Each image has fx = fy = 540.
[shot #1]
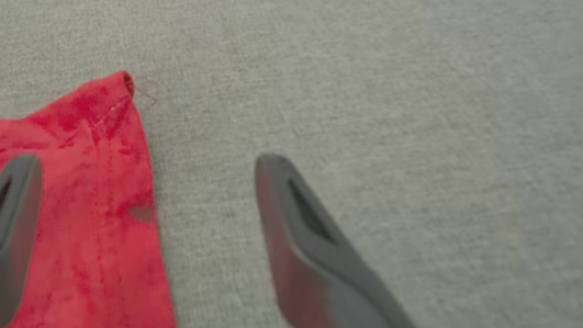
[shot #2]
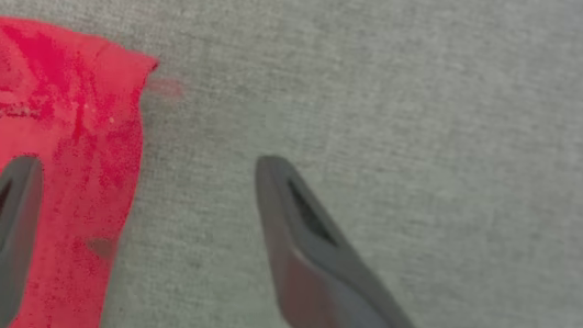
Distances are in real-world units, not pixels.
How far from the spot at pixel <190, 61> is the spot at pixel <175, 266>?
5.6 cm.

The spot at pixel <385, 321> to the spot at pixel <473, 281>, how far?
10.2 cm.

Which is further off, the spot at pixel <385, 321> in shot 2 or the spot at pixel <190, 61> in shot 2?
The spot at pixel <190, 61> in shot 2.

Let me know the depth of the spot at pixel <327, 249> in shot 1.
9.0 cm.

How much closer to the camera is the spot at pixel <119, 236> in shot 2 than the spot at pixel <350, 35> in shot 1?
10.6 cm.

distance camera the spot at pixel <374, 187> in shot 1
18.0 cm.

